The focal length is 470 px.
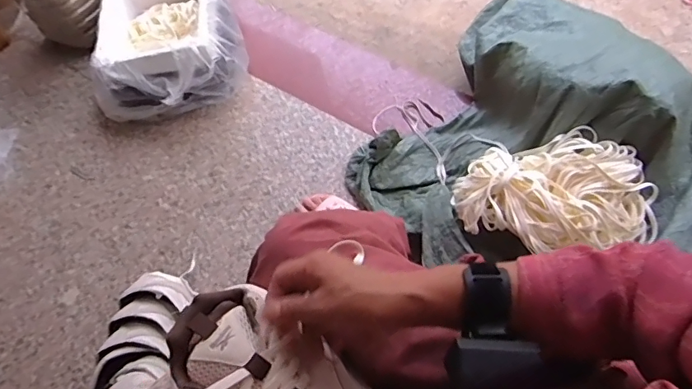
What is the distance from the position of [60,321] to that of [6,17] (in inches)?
38.11

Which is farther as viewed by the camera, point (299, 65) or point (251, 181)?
point (299, 65)

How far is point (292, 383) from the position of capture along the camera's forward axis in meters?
0.411

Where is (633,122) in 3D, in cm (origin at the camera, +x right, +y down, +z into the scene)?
(48.3, -12.1, 75.5)

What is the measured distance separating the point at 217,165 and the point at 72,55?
565 mm

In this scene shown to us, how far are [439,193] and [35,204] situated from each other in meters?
0.876

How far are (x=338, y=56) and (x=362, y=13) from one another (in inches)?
7.94

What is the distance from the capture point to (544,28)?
904 millimetres

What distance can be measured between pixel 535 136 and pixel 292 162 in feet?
1.691

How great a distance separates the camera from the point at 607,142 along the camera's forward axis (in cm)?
78.3

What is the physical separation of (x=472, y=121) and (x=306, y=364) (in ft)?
2.471

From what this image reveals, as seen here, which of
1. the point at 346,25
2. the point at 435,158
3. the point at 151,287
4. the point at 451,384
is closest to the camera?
the point at 451,384

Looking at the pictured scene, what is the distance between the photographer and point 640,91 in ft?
2.475

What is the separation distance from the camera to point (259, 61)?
1.220 metres

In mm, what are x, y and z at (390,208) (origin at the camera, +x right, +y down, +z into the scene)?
(92, 29, 955)

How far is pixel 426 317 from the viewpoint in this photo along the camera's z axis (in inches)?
14.48

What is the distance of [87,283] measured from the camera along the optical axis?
3.214 ft

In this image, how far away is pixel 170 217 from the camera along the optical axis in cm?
103.2

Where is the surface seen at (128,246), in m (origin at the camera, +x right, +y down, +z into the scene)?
(-0.445, 0.105, 1.014)

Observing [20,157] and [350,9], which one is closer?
[20,157]

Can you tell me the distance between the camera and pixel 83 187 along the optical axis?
109.3cm

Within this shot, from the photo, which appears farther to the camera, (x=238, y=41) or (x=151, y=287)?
(x=238, y=41)

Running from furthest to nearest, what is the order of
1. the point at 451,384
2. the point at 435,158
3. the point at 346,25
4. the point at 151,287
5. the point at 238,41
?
the point at 346,25 > the point at 238,41 > the point at 435,158 > the point at 151,287 > the point at 451,384
